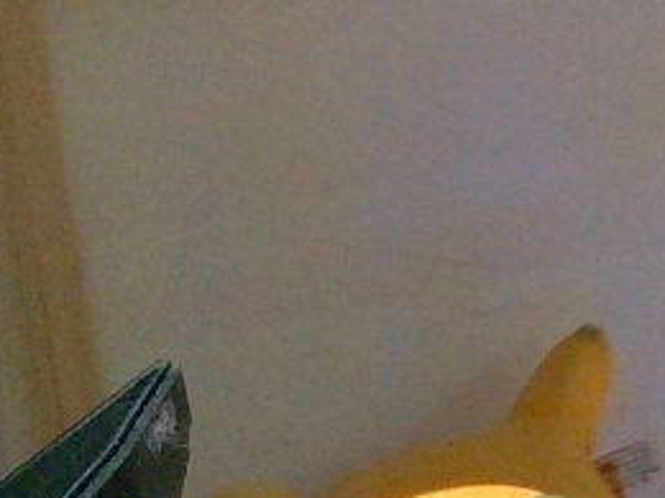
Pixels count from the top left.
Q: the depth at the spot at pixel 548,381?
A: 40.2 centimeters
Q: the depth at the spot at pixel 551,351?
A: 42.1 centimeters
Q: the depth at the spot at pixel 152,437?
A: 9.8 centimeters
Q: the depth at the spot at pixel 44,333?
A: 42.9 centimeters
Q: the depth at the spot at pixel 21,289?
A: 42.4 centimeters
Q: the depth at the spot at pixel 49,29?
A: 46.2 centimeters
